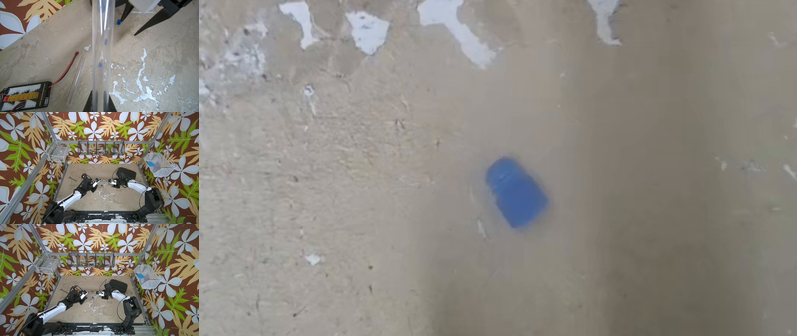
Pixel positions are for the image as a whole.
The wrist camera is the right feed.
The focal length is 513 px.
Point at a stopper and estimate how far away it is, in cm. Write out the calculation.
Position in the image: (514, 192)
Edge pixels: (495, 162), (534, 220)
Apparent size = sqrt((534 - 495)^2 + (220 - 162)^2) = 70 px
Actual size ≈ 2.6 cm
Depth = focal length * actual size / apparent size = 513 * 2.6 / 70 = 19.1 cm
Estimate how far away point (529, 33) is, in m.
0.197
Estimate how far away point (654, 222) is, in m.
0.205
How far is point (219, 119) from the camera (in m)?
0.165
